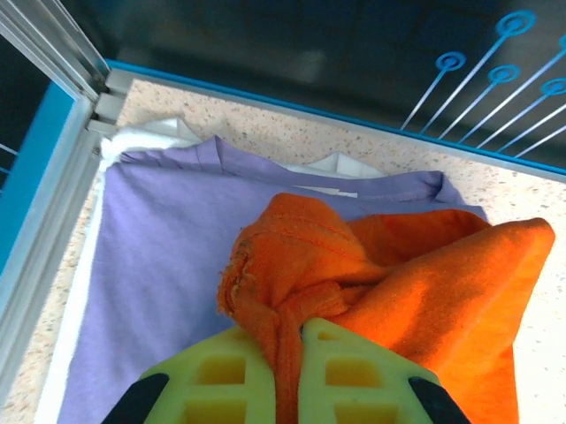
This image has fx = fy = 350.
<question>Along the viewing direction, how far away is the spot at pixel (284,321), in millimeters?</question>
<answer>82</answer>
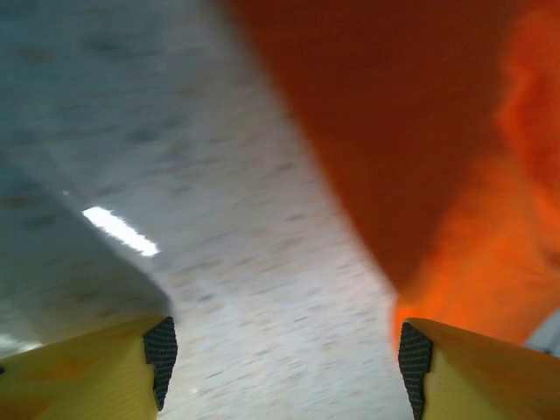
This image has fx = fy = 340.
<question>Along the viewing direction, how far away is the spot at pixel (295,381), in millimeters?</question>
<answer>163</answer>
